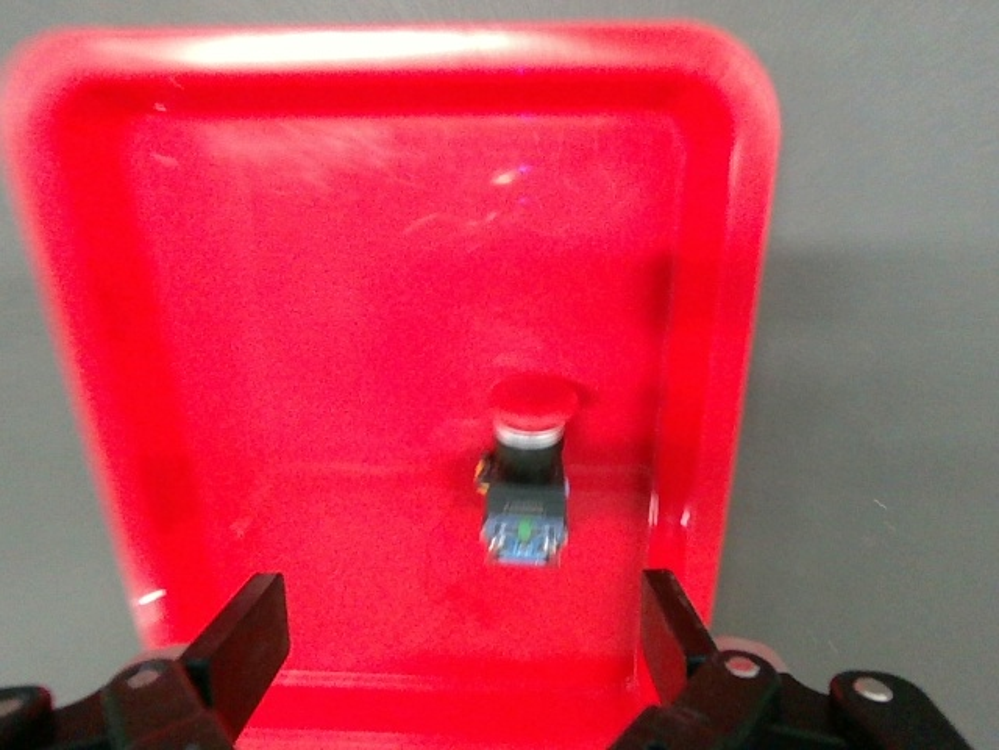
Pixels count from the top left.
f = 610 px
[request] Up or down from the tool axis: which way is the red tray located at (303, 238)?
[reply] up
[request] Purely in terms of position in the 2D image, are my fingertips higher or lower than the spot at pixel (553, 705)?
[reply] higher
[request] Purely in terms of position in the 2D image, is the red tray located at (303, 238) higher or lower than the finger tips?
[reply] higher
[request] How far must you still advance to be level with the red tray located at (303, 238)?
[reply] 91 millimeters
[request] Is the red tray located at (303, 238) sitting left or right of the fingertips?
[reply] left
